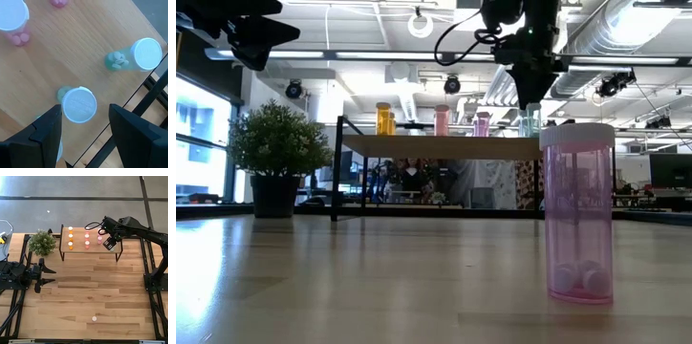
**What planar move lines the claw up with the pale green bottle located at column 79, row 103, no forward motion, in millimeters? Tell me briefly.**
6 mm left and 3 mm up, roughly.

